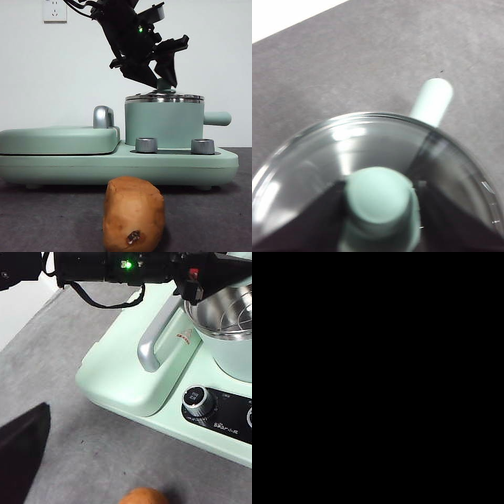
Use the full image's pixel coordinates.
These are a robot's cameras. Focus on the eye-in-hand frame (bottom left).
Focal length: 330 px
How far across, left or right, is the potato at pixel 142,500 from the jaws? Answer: 0.011 m left
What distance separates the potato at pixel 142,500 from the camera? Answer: Around 0.369 m
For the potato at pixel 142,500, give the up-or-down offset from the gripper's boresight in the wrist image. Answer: 0.235 m down
